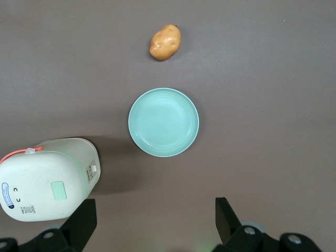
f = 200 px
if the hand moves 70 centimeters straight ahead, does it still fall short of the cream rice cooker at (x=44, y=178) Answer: No.
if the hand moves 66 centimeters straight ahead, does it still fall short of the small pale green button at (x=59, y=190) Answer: No.
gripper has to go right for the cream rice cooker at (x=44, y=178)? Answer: No.
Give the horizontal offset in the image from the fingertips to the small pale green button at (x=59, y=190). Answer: Left: 23.5 centimeters.
